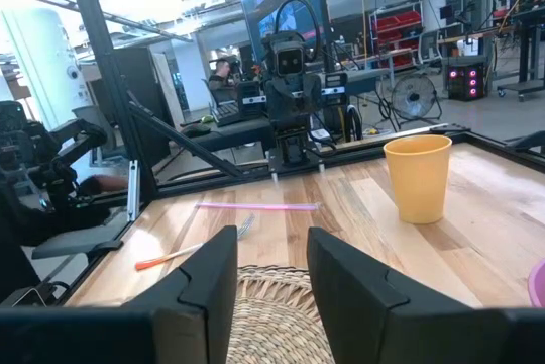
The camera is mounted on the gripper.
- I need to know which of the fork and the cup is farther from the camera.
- The fork
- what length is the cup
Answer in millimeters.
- Roughly 120 millimeters
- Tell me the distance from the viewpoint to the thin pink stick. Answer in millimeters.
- Roughly 632 millimeters
